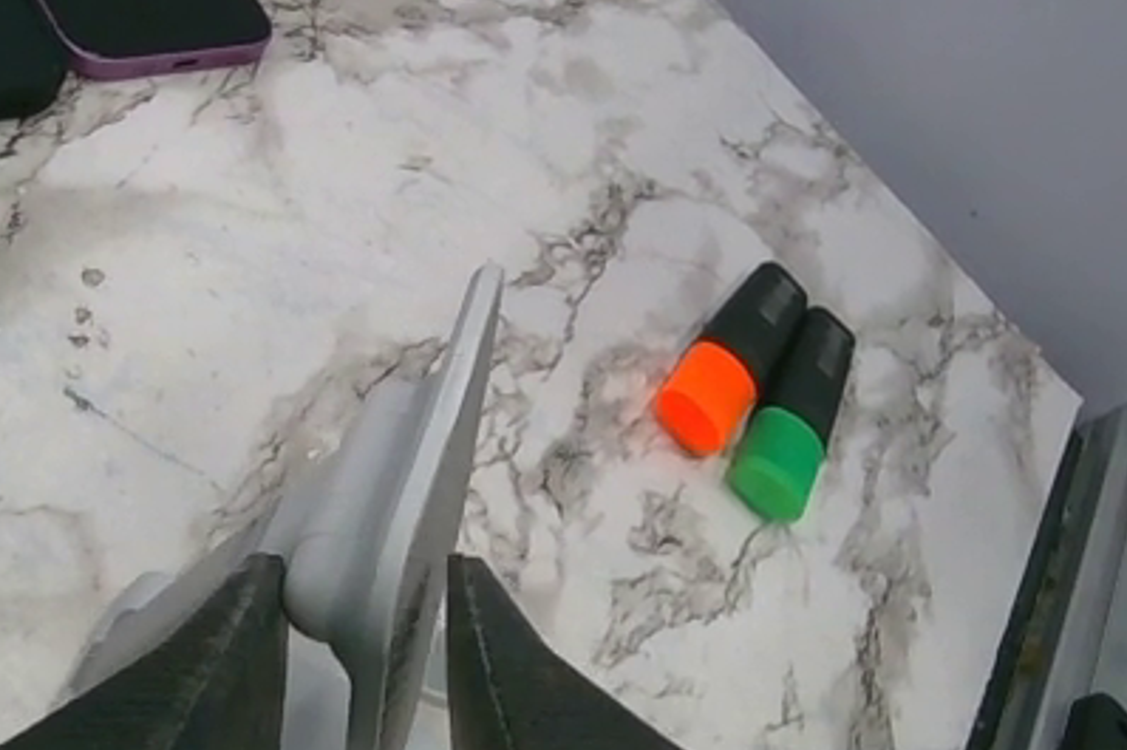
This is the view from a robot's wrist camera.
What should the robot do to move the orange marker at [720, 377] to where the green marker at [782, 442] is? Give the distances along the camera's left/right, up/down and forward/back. 2.1 centimetres to the right, 2.1 centimetres down and 0.2 centimetres forward.
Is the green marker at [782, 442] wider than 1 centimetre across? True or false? True.
